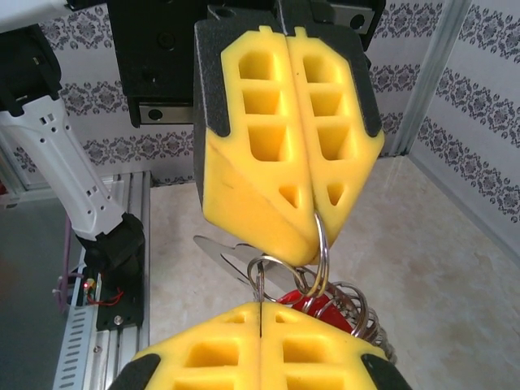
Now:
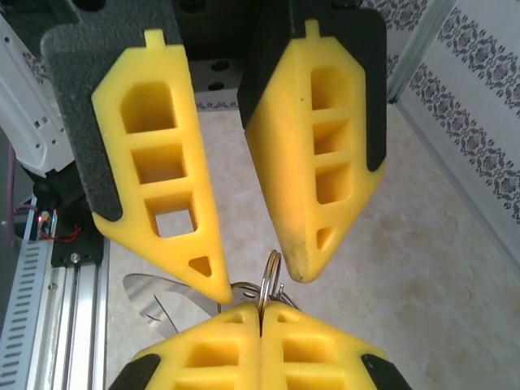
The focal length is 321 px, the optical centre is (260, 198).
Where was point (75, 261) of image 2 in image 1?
[118, 323]
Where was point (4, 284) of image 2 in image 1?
[53, 349]
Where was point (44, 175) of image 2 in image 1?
[94, 238]
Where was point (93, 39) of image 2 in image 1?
moved
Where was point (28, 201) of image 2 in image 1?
[75, 270]
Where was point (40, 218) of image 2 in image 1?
[86, 285]
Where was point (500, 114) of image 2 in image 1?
[510, 153]
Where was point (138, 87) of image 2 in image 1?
moved
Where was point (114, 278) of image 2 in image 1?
[154, 338]
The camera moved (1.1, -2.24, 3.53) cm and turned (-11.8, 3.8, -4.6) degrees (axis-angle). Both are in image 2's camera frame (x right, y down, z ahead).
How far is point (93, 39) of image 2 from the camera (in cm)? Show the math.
Same point in image 1: it moved, so can't triangulate
Estimated depth ≈ 6.1 cm
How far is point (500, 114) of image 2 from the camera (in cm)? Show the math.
Same point in image 1: (510, 153)
Lens distortion: small
Corrected for the turn = (510, 153) rotated by (11.8, -3.8, 4.6) degrees = (493, 106)
Shift in y = 106 − 114 = -8 px, too small to triangulate
Estimated depth ≈ 62.9 cm
